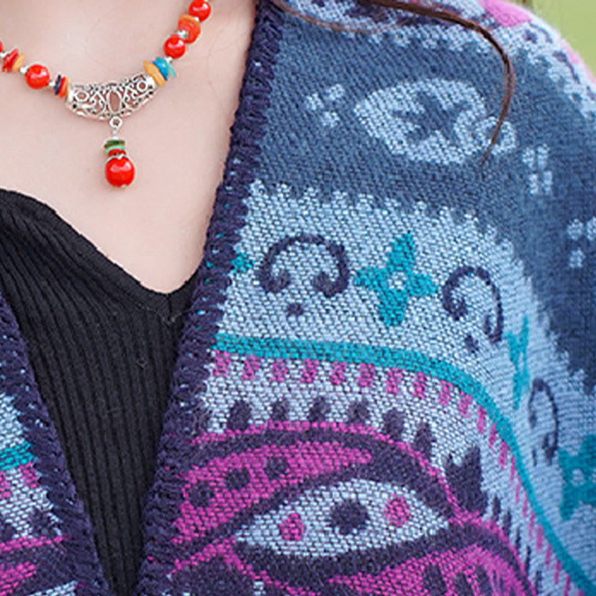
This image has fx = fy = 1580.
how long is the silver pendant
(Unit: cm)
Approximately 4.6 centimetres

Estimate the camera's range to the silver pendant. (Unit: cm)
Approximately 79.3 centimetres

